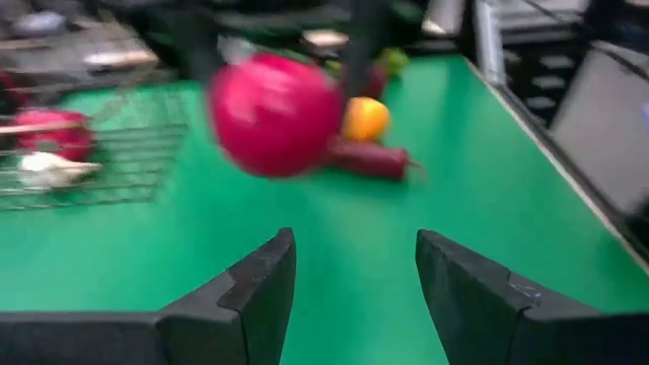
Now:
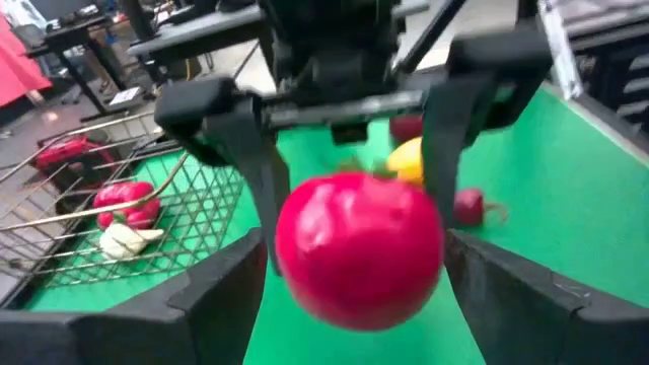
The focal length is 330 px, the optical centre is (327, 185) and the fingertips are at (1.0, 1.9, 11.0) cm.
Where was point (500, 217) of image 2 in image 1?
[420, 176]
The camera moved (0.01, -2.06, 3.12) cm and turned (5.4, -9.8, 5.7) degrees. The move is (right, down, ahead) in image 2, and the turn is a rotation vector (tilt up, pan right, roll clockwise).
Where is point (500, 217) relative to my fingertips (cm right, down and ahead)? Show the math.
Same point in image 1: (420, 176)
Lens distortion: small
Corrected for the turn = (420, 176) rotated by (-5.4, 9.8, -5.7) degrees = (485, 195)
Parallax in y = 195 − 217 = -22 px
Pixels from centre = 195 − 185 = 10 px
Depth = (focal length × move down − pixels from centre × move ahead) / parallax = (330 × (-2.06) − 10 × 3.12) / (-22) = (-679.8 − 31.2) / (-22) = -711 / (-22) = 32.3 cm
Right of the camera ≈ 17.1 cm
Down from the camera ≈ 3.1 cm
Offset = (right, down, depth) − fingertips = (17.1, 3.1, 32.3) − (1.0, 1.9, 11.0) = (16.1, 1.2, 21.3) cm
Between the fingers? no
